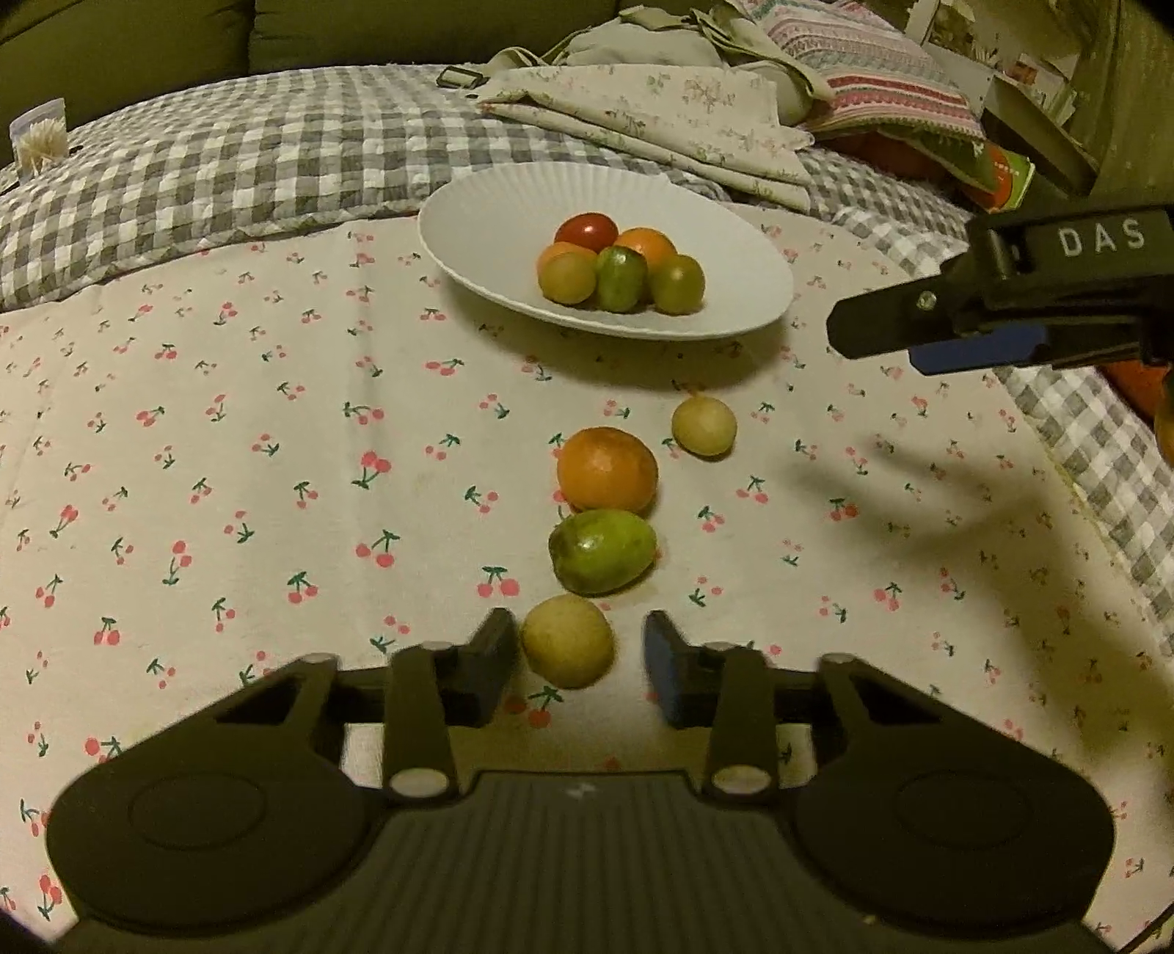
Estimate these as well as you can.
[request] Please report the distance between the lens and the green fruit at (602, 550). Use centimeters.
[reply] Approx. 17 cm
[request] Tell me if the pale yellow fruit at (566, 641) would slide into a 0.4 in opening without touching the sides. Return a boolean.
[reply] False
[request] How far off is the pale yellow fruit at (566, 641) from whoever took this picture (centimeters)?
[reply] Approx. 15 cm
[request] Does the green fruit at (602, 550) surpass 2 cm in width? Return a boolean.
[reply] True
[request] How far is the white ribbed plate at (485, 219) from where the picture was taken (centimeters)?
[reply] Approx. 29 cm
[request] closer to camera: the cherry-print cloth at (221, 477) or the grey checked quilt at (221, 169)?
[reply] The cherry-print cloth
